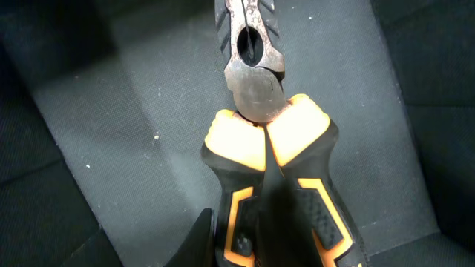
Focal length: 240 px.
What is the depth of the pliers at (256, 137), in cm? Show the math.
Real size ≈ 4.0 cm
Opposite edges: (203, 145), (337, 126)
Size in pixels = sqrt((337 - 203)^2 + (145 - 126)^2) = 135 px
Depth = focal length * real size / size in pixels = 240 * 4.0 / 135 = 7.1 cm
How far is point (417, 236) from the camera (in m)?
0.133
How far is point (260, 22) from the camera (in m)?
0.067
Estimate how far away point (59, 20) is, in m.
0.117
